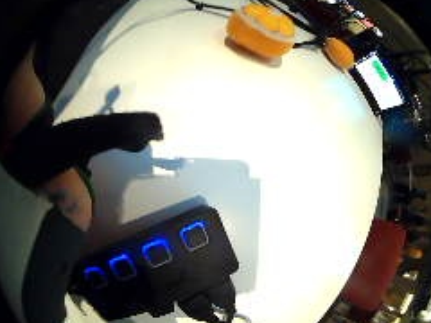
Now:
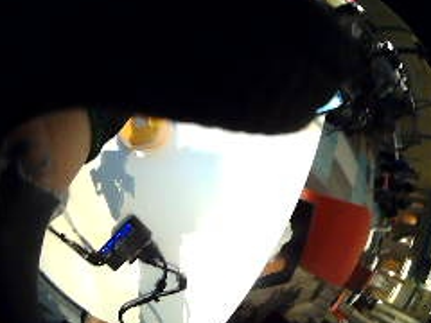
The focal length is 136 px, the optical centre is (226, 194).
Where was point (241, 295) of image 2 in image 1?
[314, 316]
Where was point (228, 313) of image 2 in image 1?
out of view
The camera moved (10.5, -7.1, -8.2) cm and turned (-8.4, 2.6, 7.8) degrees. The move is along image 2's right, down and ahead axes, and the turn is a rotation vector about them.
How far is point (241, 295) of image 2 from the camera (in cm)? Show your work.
Match in image 1: (314, 316)
Lens distortion: too large to triangulate
Depth by eye ≈ 23.1 cm
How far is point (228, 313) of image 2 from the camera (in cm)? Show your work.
Match in image 1: out of view, so can't triangulate
Depth by eye ≈ 23.2 cm
